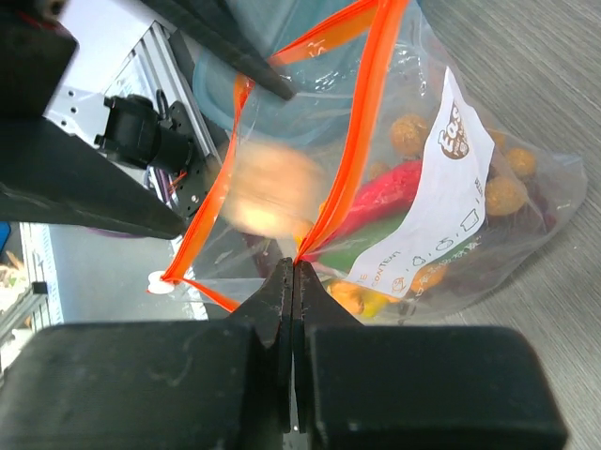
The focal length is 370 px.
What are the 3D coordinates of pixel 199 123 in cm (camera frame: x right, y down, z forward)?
(-16.2, -16.1, 58.1)

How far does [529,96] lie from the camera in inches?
13.01

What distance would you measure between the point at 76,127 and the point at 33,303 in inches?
22.08

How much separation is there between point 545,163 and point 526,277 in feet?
0.326

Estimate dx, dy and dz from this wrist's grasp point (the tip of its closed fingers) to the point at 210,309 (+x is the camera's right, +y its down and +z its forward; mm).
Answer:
(-121, 98, 349)

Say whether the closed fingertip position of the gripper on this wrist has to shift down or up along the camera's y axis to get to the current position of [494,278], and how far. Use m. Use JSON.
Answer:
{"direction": "down", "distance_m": 0.029}

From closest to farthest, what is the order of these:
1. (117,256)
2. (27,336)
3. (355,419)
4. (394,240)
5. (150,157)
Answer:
1. (355,419)
2. (394,240)
3. (150,157)
4. (117,256)
5. (27,336)

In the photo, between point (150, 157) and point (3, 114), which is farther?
point (150, 157)

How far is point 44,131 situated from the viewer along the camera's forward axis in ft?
0.494

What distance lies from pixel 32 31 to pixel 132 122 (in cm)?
35.7

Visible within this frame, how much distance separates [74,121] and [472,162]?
0.424 metres

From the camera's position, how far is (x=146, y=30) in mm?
698

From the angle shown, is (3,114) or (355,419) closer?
(355,419)

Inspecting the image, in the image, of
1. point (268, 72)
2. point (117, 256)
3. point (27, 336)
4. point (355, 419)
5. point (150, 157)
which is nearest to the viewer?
point (355, 419)

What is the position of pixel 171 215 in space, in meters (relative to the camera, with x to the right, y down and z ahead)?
(-0.059, -0.004, 0.165)

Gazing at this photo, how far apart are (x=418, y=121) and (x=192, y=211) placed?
0.443 meters

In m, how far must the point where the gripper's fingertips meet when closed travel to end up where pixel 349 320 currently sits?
0.064

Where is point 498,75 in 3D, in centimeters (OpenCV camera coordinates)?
(18.7, -14.2, 34.7)

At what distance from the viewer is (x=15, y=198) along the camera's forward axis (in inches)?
4.72

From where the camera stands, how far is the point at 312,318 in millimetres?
85

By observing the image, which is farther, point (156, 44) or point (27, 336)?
point (27, 336)

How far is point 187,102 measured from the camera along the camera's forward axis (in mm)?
598

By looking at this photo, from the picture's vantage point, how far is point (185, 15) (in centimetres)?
10.4

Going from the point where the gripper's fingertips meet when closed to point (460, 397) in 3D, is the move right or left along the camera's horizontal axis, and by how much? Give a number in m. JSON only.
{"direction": "right", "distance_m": 0.016}

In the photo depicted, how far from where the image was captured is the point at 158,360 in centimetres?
3.3

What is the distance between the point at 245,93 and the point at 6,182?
0.350 ft

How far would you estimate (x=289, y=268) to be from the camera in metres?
0.129
